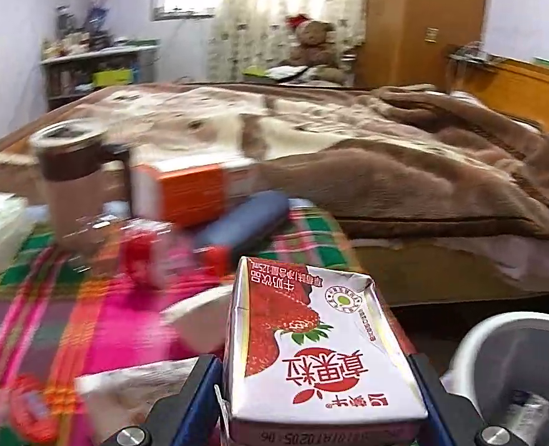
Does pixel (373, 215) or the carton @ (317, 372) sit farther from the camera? pixel (373, 215)
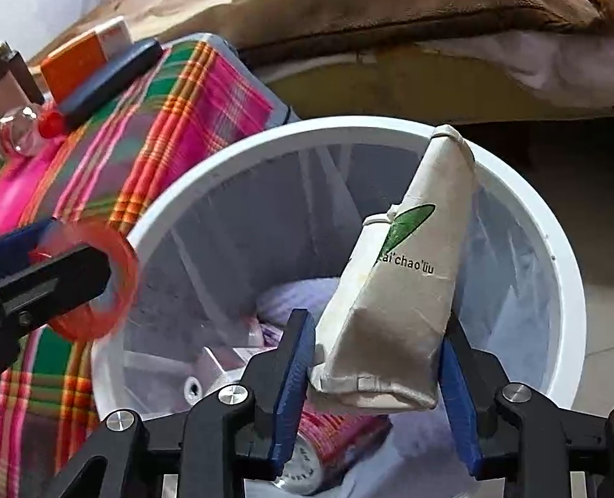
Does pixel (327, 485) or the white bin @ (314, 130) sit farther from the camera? white bin @ (314, 130)
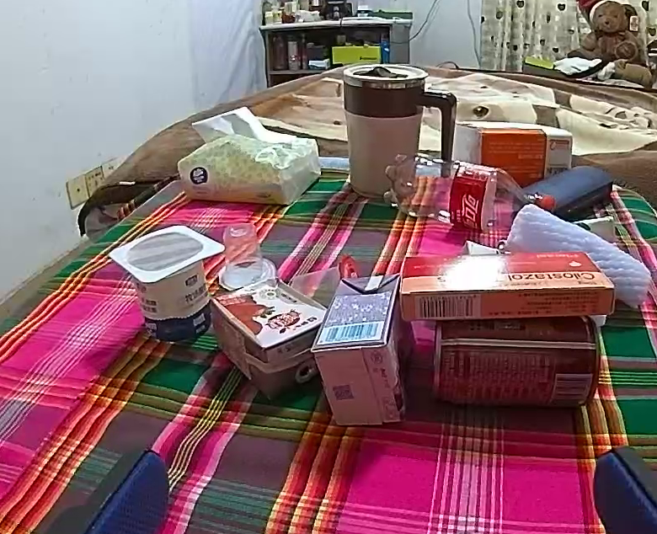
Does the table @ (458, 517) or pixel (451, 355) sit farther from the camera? pixel (451, 355)
